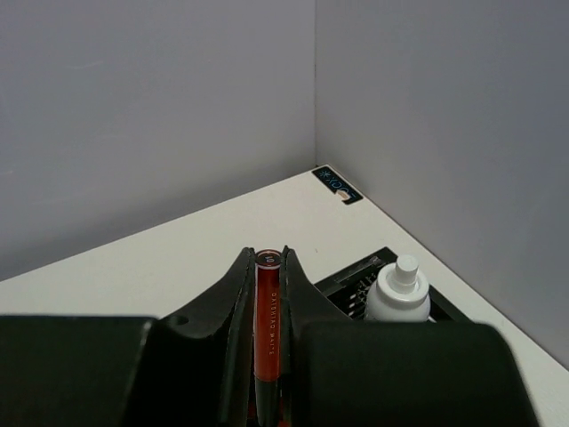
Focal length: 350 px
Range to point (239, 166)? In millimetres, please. Roughly 600 mm.
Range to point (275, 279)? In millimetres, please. Roughly 128 mm.
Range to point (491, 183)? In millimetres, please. Roughly 351 mm.
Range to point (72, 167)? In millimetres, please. Roughly 472 mm.
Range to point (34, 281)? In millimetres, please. Roughly 469 mm.
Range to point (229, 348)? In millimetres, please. Roughly 63 mm.
